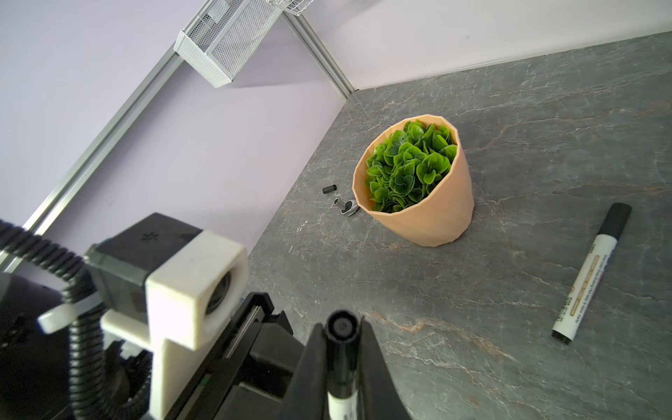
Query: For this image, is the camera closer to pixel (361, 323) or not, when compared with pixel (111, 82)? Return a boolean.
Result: True
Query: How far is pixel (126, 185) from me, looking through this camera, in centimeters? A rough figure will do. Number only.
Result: 52
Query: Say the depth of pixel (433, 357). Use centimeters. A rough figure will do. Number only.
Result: 27
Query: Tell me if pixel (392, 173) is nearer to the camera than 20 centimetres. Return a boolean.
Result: False
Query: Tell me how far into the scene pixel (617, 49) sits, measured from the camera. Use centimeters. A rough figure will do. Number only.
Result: 31
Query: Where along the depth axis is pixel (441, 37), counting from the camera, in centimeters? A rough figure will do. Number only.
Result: 48
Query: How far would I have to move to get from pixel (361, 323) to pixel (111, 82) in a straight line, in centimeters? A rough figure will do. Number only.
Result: 66
